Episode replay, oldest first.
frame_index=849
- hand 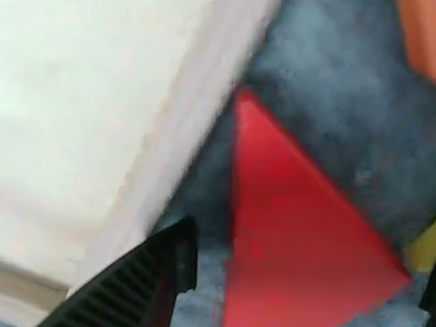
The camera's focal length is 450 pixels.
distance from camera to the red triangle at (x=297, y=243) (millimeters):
115
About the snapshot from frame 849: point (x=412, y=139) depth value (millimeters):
112
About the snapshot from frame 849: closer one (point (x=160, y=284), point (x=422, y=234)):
point (x=160, y=284)
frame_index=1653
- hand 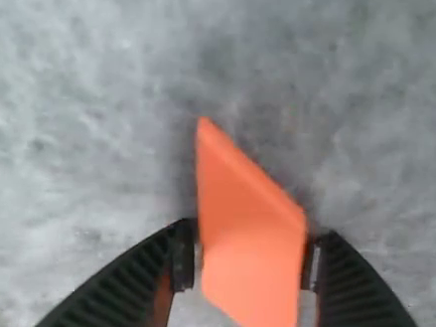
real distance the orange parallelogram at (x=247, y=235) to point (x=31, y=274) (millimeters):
67
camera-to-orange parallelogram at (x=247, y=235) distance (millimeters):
108
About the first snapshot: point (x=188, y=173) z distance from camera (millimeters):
117
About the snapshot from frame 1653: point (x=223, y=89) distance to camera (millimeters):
97
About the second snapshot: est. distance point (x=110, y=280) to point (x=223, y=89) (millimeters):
48
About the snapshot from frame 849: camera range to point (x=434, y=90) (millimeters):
106
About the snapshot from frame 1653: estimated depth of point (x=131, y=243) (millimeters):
123
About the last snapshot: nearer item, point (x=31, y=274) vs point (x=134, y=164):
point (x=134, y=164)
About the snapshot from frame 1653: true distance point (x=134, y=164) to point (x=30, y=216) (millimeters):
35
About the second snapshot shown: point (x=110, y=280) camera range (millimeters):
98
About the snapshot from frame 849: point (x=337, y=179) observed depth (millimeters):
117
